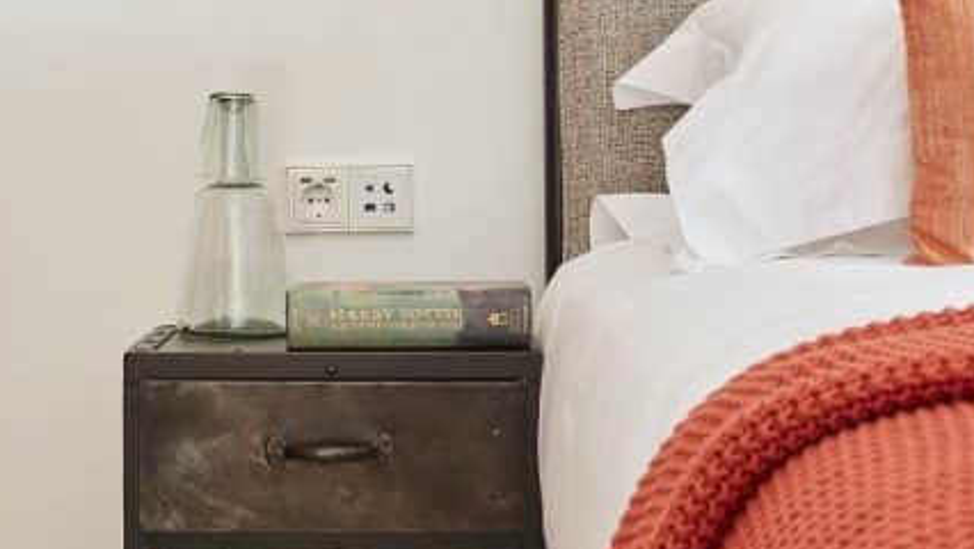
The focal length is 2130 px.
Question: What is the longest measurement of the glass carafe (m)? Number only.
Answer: 0.26

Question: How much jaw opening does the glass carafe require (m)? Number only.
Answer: 0.09

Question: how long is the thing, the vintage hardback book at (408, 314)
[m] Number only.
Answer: 0.24

